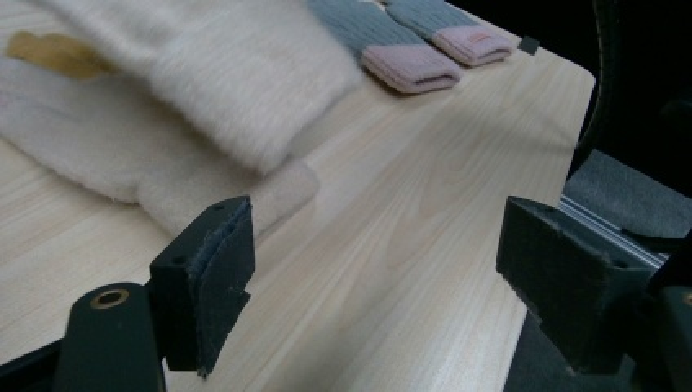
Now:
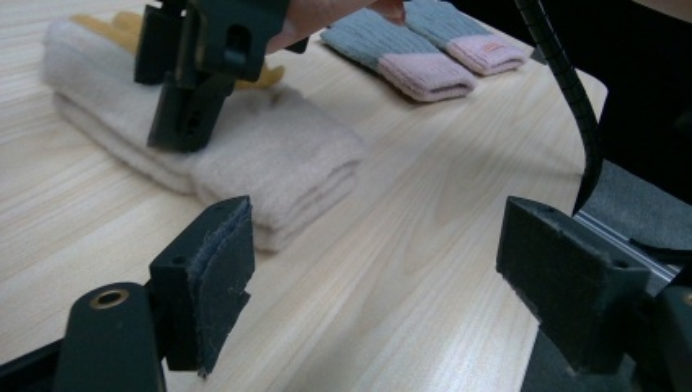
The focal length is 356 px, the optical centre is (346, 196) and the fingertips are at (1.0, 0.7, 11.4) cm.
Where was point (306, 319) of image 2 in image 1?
[284, 317]
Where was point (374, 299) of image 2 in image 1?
[355, 296]
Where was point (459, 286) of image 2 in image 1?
[443, 280]
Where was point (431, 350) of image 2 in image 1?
[414, 346]
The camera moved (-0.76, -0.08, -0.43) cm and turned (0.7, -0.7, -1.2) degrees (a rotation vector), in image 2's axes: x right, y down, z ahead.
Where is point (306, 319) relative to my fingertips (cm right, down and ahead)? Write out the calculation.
In image 1: (284, 317)
Lens distortion: small
Without the rotation = (284, 317) rotated by (-0.7, 0.7, 1.2) degrees = (286, 320)
Disparity in x = 286 − 306 = -20 px
Pixels from centre = 286 − 346 = -60 px
Depth = (focal length × move right − pixels from centre × move ahead) / disparity = (356 × (-0.76) − (-60) × (-0.43)) / (-20) = (-270.56 − 25.8) / (-20) = -296.36 / (-20) = 14.8 cm
Right of the camera = (x − centre x) × depth / focal length = (306 − 346) × 14.8 / 356 = -1.7 cm
Down from the camera = (y − centre y) × depth / focal length = (319 − 196) × 14.8 / 356 = 5.1 cm
Offset = (right, down, depth) − fingertips = (-1.7, 5.1, 14.8) − (1.0, 0.7, 11.4) = (-2.7, 4.4, 3.4) cm
Between the fingers? no
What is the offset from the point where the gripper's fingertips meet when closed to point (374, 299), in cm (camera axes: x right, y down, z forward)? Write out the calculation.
In image 1: (355, 296)
Lens distortion: small
Without the rotation = (355, 296) rotated by (-0.7, 0.7, 1.2) degrees = (357, 301)
Disparity in x = 357 − 374 = -17 px
Pixels from centre = 357 − 346 = 11 px
Depth = (focal length × move right − pixels from centre × move ahead) / disparity = (356 × (-0.76) − 11 × (-0.43)) / (-17) = (-270.56 − (-4.73)) / (-17) = -265.83 / (-17) = 15.6 cm
Right of the camera = (x − centre x) × depth / focal length = (374 − 346) × 15.6 / 356 = 1.2 cm
Down from the camera = (y − centre y) × depth / focal length = (299 − 196) × 15.6 / 356 = 4.5 cm
Offset = (right, down, depth) − fingertips = (1.2, 4.5, 15.6) − (1.0, 0.7, 11.4) = (0.2, 3.8, 4.2) cm
Between the fingers? no
